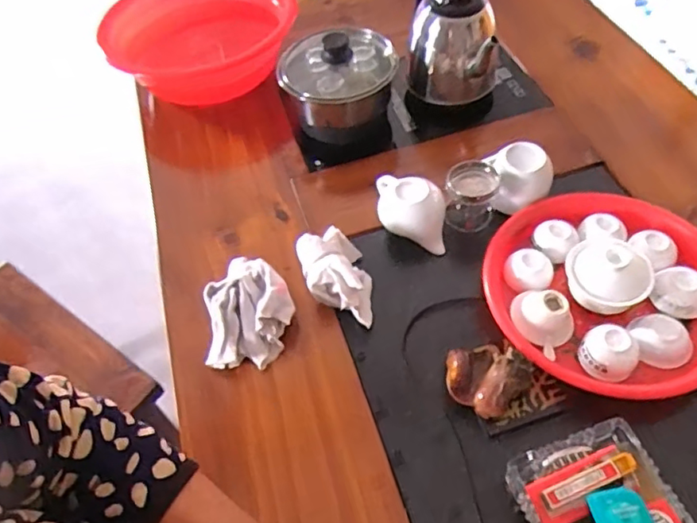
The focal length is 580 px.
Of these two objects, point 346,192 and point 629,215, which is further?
point 346,192

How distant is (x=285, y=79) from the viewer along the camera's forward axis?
0.82 meters

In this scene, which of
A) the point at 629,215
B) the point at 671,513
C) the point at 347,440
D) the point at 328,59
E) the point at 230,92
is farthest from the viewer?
the point at 230,92

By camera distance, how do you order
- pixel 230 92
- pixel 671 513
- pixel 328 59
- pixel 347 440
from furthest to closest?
1. pixel 230 92
2. pixel 328 59
3. pixel 347 440
4. pixel 671 513

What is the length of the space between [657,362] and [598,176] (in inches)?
10.88

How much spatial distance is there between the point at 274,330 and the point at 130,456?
0.900 ft

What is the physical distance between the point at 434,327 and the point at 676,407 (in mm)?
248

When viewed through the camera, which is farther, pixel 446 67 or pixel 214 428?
pixel 446 67

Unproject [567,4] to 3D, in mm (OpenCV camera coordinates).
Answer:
(338, -396, 890)

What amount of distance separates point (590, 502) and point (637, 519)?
1.39 inches

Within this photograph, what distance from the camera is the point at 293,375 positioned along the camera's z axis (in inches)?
24.62

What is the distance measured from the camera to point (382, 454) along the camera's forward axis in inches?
22.65

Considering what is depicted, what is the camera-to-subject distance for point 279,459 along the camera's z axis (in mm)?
592

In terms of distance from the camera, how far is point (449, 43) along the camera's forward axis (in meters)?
0.81

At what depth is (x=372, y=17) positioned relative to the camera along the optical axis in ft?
3.55

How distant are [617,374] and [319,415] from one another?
30.2cm

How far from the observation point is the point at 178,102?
35.48 inches

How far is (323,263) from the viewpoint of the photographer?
63.1 centimetres

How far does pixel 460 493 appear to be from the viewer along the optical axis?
53.2 cm

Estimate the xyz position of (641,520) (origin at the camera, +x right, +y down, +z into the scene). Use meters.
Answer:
(0.231, 0.204, 0.456)

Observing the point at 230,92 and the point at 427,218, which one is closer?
the point at 427,218

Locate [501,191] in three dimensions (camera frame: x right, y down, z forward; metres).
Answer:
(0.183, -0.083, 0.693)

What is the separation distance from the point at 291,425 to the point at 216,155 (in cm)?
50.8
